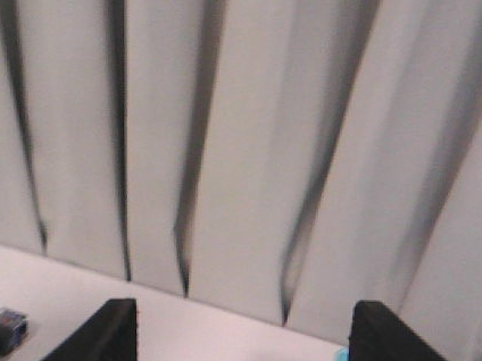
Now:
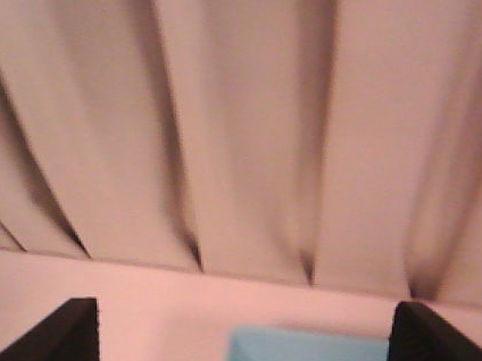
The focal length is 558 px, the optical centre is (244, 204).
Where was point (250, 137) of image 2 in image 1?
[380, 203]
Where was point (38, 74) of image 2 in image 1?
[240, 122]
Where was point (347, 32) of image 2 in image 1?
out of view
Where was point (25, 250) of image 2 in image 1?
[131, 281]
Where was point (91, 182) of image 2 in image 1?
[232, 220]
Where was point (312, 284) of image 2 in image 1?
hidden
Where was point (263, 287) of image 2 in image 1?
[337, 353]
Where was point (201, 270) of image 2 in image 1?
[284, 325]
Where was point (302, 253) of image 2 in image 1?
hidden
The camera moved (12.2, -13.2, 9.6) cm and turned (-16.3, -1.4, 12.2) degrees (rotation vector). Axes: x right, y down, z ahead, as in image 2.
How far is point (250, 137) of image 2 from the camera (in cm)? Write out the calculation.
In image 1: (380, 203)
Lens distortion: small
With the camera's turn undone = (380, 203) rotated by (16.3, 1.4, -12.2) degrees = (381, 8)
Shift in x = 381 − 250 = 131 px
Pixels from centre = 381 − 244 = 137 px
Depth = (focal length × move right − pixels from centre × move ahead) ÷ shift = (558 × 12.2 − 137 × 9.6) ÷ 131 = (6807.6 − 1315.2) ÷ 131 = 5492.4 ÷ 131 = 41.9 cm
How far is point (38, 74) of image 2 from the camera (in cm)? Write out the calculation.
In image 1: (240, 122)
Lens distortion: small
With the camera's turn undone = (240, 122) rotated by (16.3, 1.4, -12.2) degrees = (217, -49)
Shift in x = 217 − 38 = 179 px
Pixels from centre = 217 − 244 = -27 px
Depth = (focal length × move right − pixels from centre × move ahead) ÷ shift = (558 × 12.2 − (-27) × 9.6) ÷ 179 = (6807.6 − (-259.2)) ÷ 179 = 7066.8 ÷ 179 = 39.5 cm
